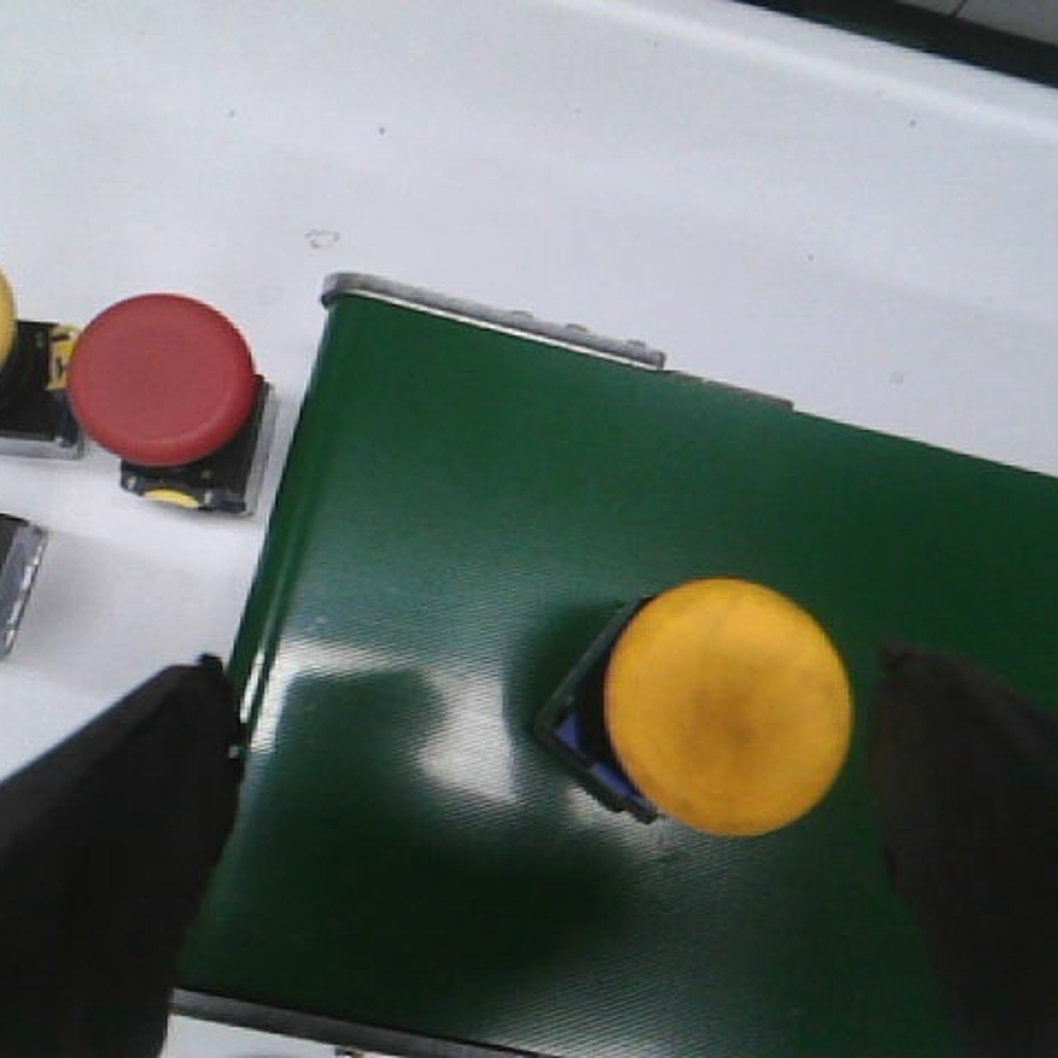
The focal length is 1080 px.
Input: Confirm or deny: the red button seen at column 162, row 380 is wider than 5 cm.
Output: no
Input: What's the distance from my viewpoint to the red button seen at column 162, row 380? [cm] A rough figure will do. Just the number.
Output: 23
